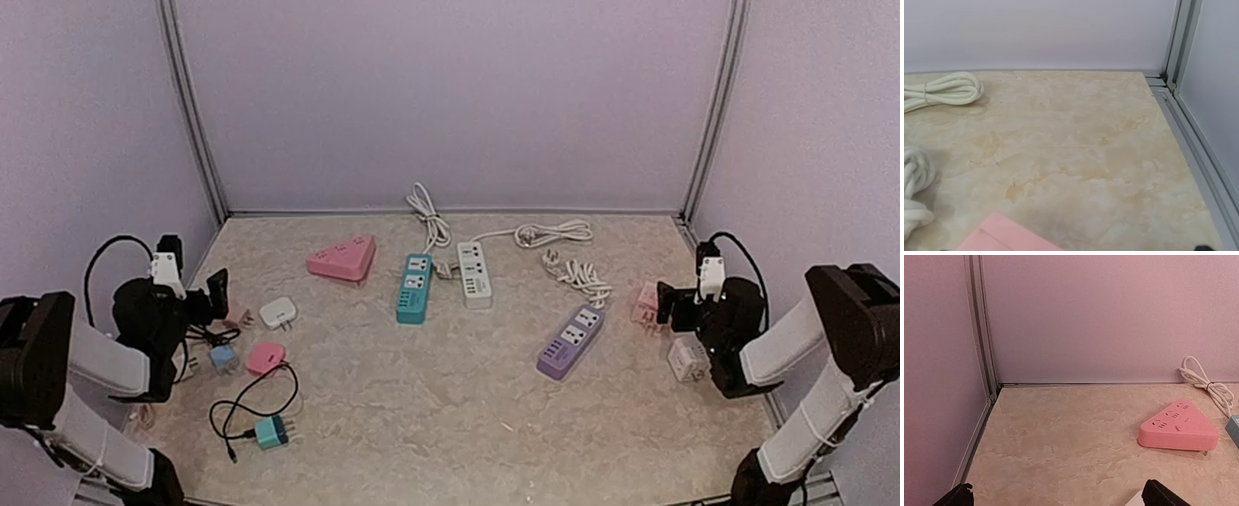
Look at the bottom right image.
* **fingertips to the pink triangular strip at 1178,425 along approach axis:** 6.4 inches
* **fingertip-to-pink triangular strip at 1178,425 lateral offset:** 7.6 inches right
